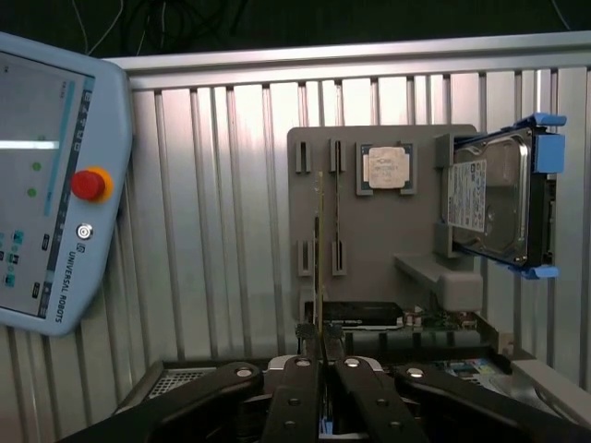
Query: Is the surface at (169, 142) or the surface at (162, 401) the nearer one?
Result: Going with the surface at (162, 401).
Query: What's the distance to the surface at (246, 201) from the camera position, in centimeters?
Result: Roughly 41.2 centimetres.
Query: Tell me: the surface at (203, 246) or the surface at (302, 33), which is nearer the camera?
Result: the surface at (203, 246)
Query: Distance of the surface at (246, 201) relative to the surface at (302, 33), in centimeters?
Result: 97.3 centimetres
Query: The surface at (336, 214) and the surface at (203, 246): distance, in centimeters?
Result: 15.5 centimetres
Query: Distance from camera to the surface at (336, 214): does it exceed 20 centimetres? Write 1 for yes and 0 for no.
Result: 1
